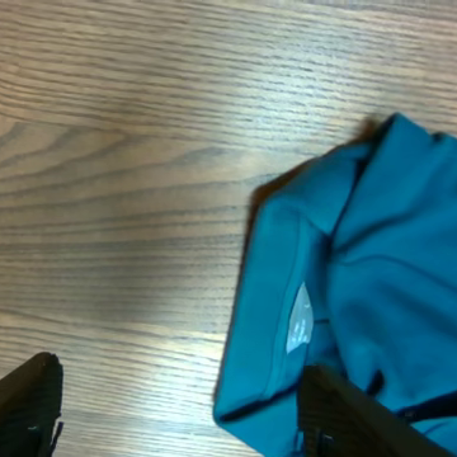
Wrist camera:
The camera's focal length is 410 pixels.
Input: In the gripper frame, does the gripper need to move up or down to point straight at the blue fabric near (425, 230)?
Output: To aim directly at the blue fabric near (425, 230), the end effector must shift, in its own frame, down.
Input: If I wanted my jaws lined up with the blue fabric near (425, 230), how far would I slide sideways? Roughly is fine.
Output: Roughly 5 in to the right for the blue fabric near (425, 230).
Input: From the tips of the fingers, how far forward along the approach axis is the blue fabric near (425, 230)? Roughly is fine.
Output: Estimated 5 in.
